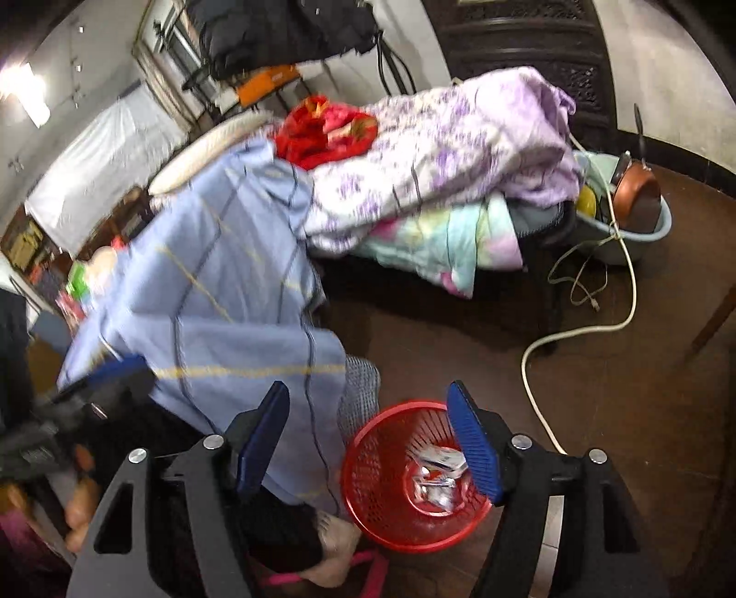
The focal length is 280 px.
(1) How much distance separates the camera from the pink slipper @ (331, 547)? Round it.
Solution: 36 cm
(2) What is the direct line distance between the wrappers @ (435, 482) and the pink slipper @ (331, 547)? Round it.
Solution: 21 cm
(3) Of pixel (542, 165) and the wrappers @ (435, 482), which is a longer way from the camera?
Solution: the wrappers @ (435, 482)
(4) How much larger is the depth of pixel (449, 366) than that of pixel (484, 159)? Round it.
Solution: 29 cm
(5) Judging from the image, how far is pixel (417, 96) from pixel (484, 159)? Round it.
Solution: 63 cm
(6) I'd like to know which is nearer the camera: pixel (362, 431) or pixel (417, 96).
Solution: pixel (362, 431)
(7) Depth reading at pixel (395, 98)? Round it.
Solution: 77 cm
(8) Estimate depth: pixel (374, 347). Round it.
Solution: 67 cm
